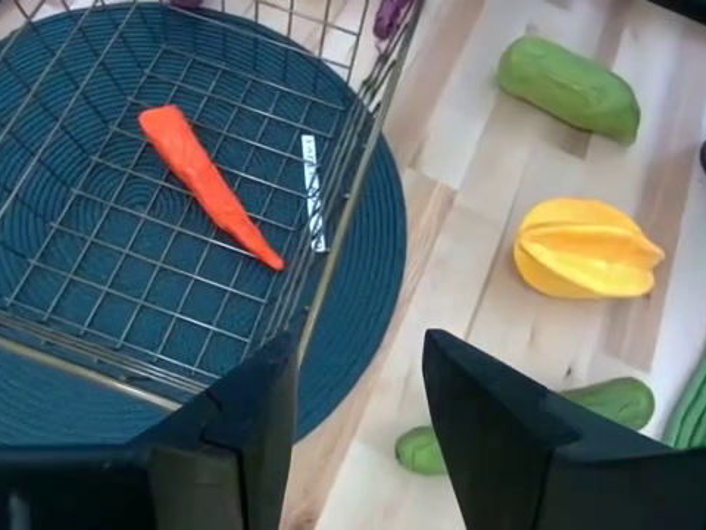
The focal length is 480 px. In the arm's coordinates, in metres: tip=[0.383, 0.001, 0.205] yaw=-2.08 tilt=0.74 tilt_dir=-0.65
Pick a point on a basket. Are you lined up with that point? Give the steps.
Basket: pixel (25, 256)
Going straight down, the gripper lands at: (292, 422)
Error right in the picture ≈ -0.181 m
Error up in the picture ≈ 0.103 m
Picture right, in the arm's axes = (cos(yaw), sin(yaw)) = (cos(-2.08), sin(-2.08)) = (-0.487, -0.873)
Picture up, in the arm's axes = (-sin(yaw), cos(yaw)) = (0.873, -0.487)
Move = error right × picture right + error up × picture up = -0.181 × (-0.487, -0.873) + 0.103 × (0.873, -0.487) = (0.178, 0.108) m
Goal = tip + move = (0.383, 0.001) + (0.178, 0.108) = (0.561, 0.109) m
Length of the move = √(0.178² + 0.108²) = 0.208 m
Lined up (within 0.02 m)? 0.208 ≥ 0.02, so no
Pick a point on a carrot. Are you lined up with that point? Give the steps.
Carrot: pixel (166, 127)
Going straight down, the gripper lands at: (292, 422)
Error right in the picture ≈ -0.092 m
Error up in the picture ≈ 0.187 m
Picture right, in the arm's axes = (cos(yaw), sin(yaw)) = (cos(-2.08), sin(-2.08)) = (-0.487, -0.873)
Picture up, in the arm's axes = (-sin(yaw), cos(yaw)) = (0.873, -0.487)
Move = error right × picture right + error up × picture up = -0.092 × (-0.487, -0.873) + 0.187 × (0.873, -0.487) = (0.208, -0.011) m
Goal = tip + move = (0.383, 0.001) + (0.208, -0.011) = (0.591, -0.010) m
Length of the move = √(0.208² + (-0.011)²) = 0.208 m
Lined up (within 0.02 m)? 0.208 ≥ 0.02, so no
